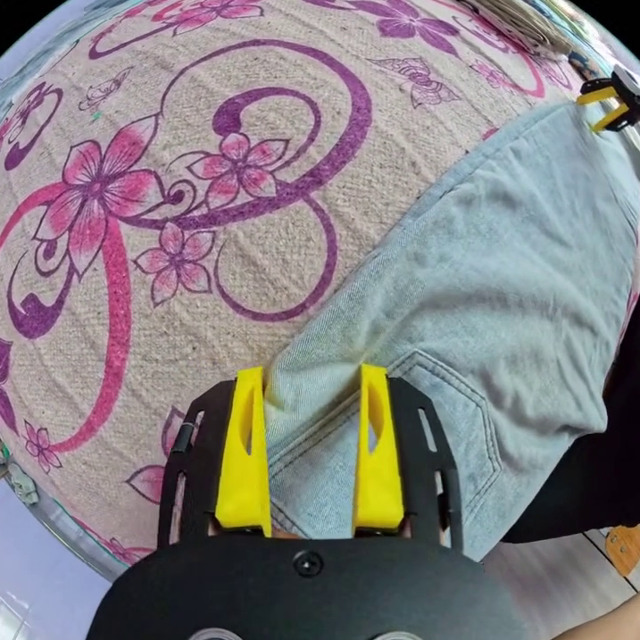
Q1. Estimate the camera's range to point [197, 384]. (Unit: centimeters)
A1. roughly 16.4 cm

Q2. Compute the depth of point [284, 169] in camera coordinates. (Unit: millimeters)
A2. roughly 174 mm

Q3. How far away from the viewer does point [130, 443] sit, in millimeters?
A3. roughly 156 mm

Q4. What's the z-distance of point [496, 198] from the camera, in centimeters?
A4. roughly 18.0 cm

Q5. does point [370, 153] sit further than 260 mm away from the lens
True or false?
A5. false

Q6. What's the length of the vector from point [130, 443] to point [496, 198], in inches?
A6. roughly 14.9 in

